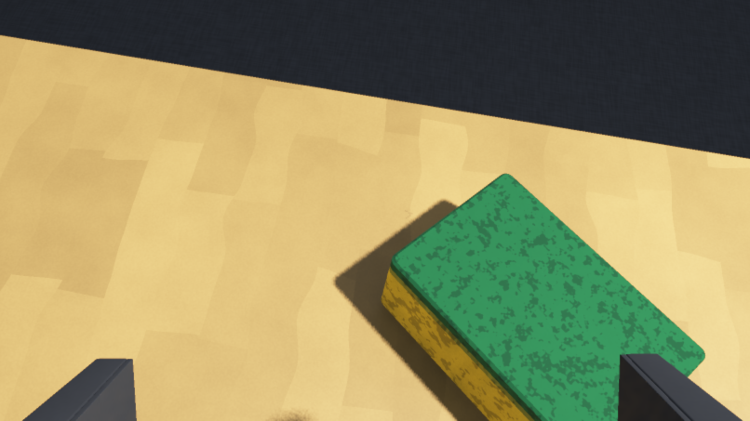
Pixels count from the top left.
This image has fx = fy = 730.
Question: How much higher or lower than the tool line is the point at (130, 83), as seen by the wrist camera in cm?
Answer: 6.2cm up.

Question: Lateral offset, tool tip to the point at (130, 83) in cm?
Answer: 10.5cm left.

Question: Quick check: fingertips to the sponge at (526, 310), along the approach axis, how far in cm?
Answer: 9.6cm.

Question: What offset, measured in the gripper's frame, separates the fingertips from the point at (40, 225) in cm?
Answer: 12.6cm left; 0.7cm up; 13.7cm forward.

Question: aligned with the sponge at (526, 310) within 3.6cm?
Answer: No.

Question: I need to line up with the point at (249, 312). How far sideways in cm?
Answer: 4.5cm left.

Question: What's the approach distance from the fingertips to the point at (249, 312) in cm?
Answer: 12.3cm.

